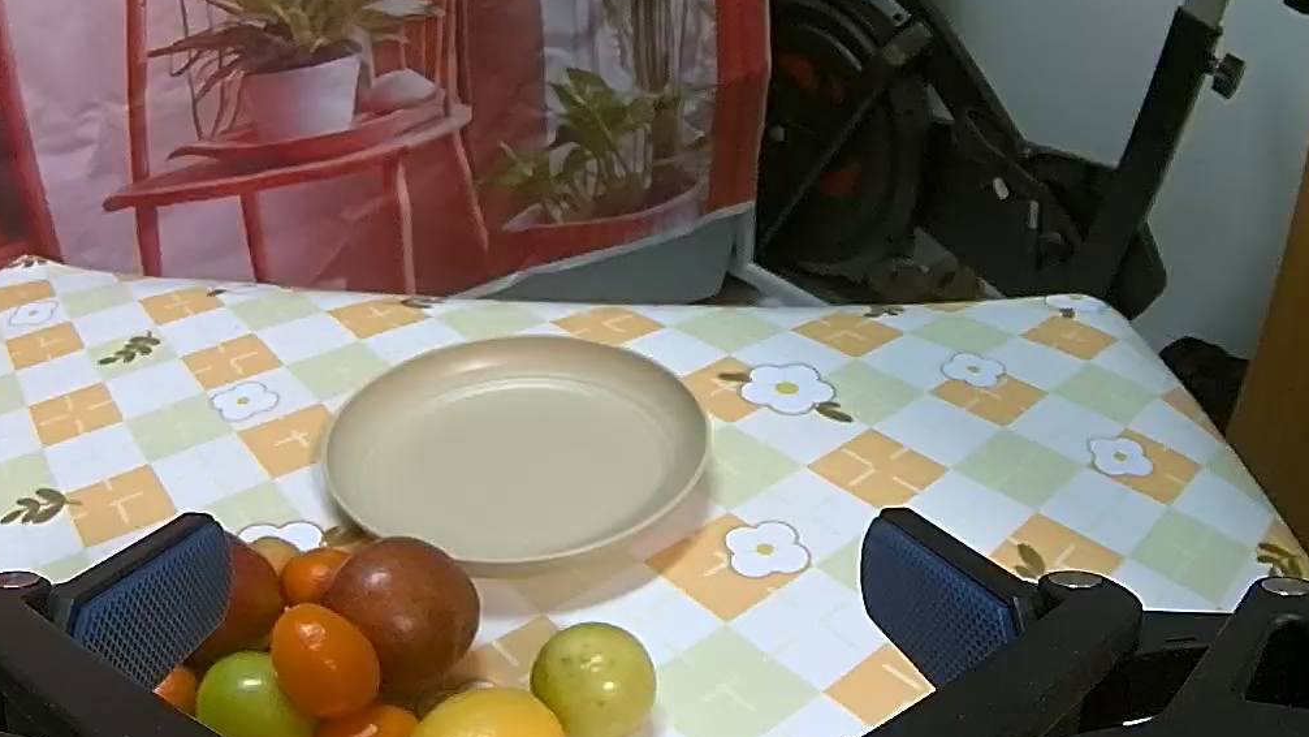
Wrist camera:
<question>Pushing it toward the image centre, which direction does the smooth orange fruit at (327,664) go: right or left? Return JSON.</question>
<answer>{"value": "right"}</answer>
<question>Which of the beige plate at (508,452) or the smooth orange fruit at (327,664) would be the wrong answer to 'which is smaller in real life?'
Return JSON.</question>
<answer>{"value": "the beige plate"}</answer>
